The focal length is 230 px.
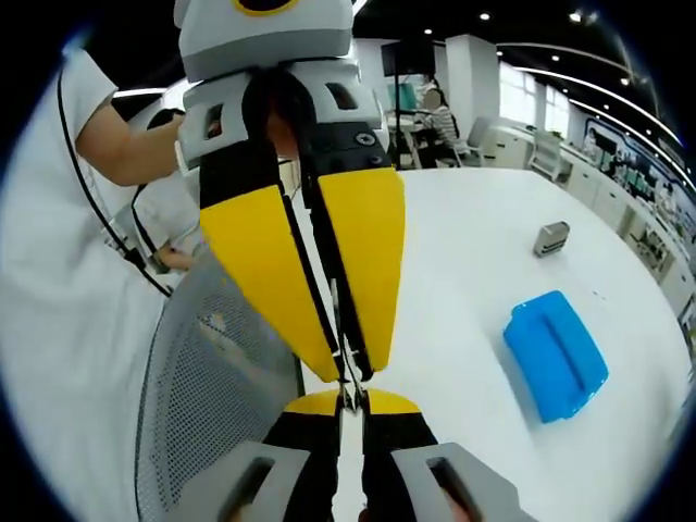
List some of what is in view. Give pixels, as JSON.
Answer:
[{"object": "tweezers", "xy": [347, 386]}]

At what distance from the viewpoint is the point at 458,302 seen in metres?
0.319

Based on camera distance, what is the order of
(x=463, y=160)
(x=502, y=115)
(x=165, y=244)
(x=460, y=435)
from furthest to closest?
(x=502, y=115) → (x=463, y=160) → (x=165, y=244) → (x=460, y=435)

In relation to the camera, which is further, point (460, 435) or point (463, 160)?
point (463, 160)

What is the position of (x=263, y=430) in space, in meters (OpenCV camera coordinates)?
(-0.098, 0.172, 0.206)

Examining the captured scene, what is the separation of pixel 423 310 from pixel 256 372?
24.0 centimetres

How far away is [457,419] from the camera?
20.3 cm

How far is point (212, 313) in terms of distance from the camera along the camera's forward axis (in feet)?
0.734

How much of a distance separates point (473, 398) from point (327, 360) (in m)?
0.234

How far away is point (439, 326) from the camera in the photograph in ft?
0.966

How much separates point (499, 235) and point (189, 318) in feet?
1.854

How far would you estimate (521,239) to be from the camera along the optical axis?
0.410 metres

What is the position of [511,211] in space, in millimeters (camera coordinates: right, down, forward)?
(440, -184, 497)

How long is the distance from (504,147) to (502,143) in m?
0.064

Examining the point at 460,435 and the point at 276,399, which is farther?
the point at 276,399

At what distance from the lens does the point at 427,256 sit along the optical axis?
1.303 feet

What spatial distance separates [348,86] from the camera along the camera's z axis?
0.199 ft

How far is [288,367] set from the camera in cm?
28.7
